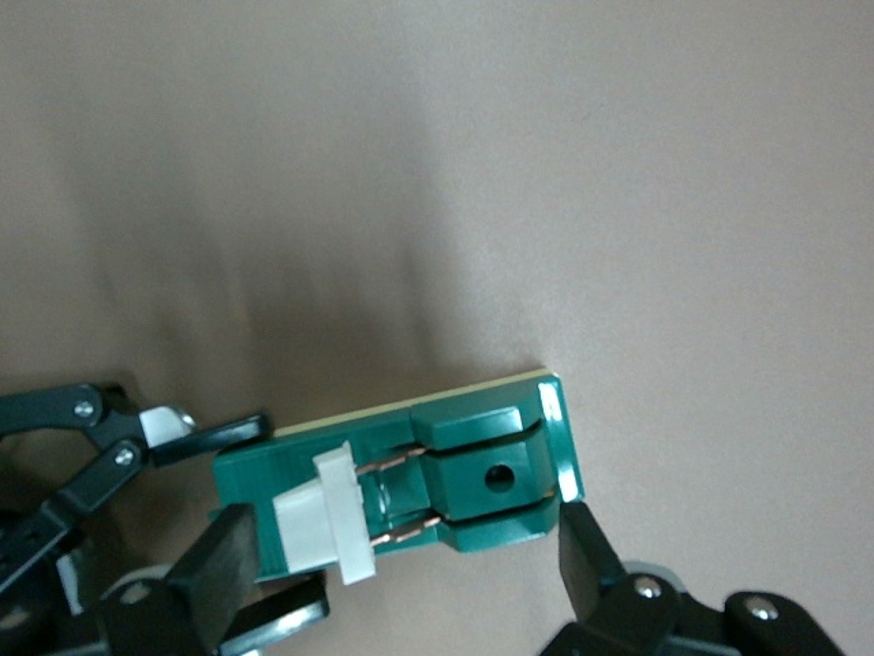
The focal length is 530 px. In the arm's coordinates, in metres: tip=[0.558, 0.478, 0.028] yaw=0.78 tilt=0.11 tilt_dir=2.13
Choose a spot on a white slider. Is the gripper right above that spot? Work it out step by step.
White slider: at (325, 515)
Going straight down, the gripper lands at: (405, 522)
Offset right in the image ≈ -0.022 m
Offset up in the image ≈ 0.006 m
Image right, in the arm's axes = (cos(yaw), sin(yaw)) = (cos(0.78), sin(0.78)) = (0.711, 0.703)
Image up, in the arm's axes = (-sin(yaw), cos(yaw)) = (-0.703, 0.711)
Move = offset right · image right + offset up · image up = -0.022 · (0.711, 0.703) + 0.006 · (-0.703, 0.711) = (-0.020, -0.011) m
Target = tip + move = (0.558, 0.478) + (-0.020, -0.011) = (0.538, 0.467) m
Distance to move = √((-0.020)² + (-0.011)²) = 0.023 m
Lined up (within 0.02 m)? 0.023 ≥ 0.02, so no
